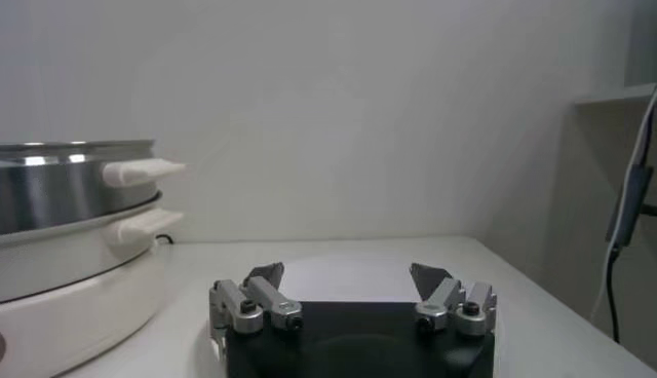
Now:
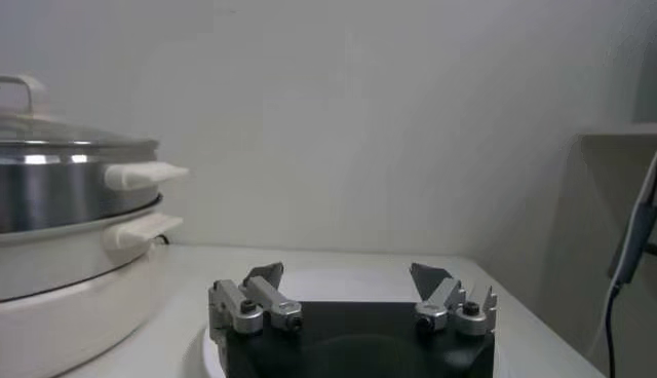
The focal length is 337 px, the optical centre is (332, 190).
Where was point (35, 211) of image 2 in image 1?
[37, 210]
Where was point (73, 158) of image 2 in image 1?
[71, 158]
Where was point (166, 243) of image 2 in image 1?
[171, 243]
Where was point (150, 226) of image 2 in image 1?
[151, 221]
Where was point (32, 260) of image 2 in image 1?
[39, 258]
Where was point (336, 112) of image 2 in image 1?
[327, 100]
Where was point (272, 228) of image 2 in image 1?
[273, 220]
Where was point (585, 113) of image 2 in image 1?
[576, 82]
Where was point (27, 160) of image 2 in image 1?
[26, 162]
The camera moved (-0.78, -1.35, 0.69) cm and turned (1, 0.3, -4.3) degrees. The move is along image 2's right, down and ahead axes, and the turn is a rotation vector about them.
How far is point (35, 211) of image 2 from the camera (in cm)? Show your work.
Same point in image 1: (37, 210)
Lens distortion: small
Corrected for the turn = (37, 210) rotated by (-1, -0.3, 4.3) degrees = (33, 194)
Disparity in y = 194 - 211 = -17 px
Pixels from centre = 194 - 190 = 4 px
Depth = (focal length × move down - pixels from centre × move ahead) / disparity = (337 × (-1.35) - 4 × 0.69) / (-17) = (-454.95 - 2.76) / (-17) = -457.71 / (-17) = 26.9 cm
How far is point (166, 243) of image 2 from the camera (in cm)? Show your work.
Same point in image 1: (171, 243)
Lens distortion: small
Corrected for the turn = (171, 243) rotated by (-1, -0.3, 4.3) degrees = (165, 237)
Disparity in y = 237 - 243 = -6 px, too small to triangulate
Depth by eye ≈ 69.9 cm
